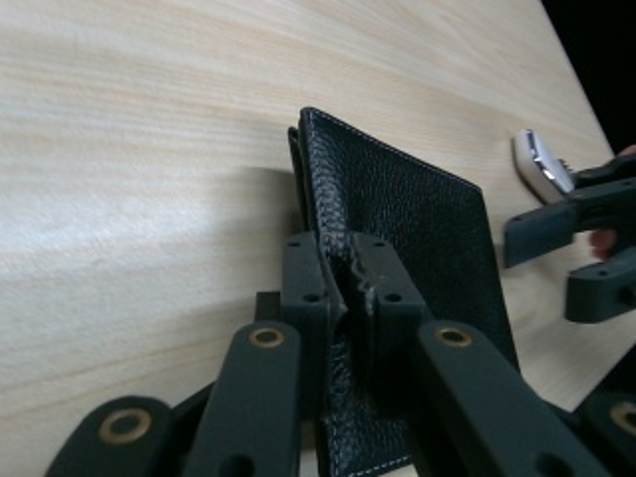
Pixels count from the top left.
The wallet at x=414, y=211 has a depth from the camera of fifteen centimetres.
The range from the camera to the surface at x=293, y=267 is nine centimetres.
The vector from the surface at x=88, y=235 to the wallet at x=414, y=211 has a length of ten centimetres.
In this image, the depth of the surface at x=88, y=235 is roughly nine centimetres.
